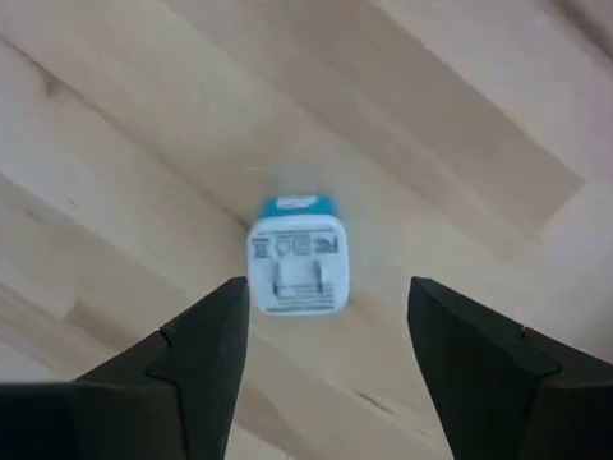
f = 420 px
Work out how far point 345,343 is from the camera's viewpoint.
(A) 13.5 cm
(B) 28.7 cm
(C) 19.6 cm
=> C
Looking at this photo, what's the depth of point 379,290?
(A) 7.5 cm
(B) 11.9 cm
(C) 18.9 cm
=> C
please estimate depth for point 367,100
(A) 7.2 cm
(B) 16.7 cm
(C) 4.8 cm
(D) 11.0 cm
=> B
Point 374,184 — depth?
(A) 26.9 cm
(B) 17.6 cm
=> B
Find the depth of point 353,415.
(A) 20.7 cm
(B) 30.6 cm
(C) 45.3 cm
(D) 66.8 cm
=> A
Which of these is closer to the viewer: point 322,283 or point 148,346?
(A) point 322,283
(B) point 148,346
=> B
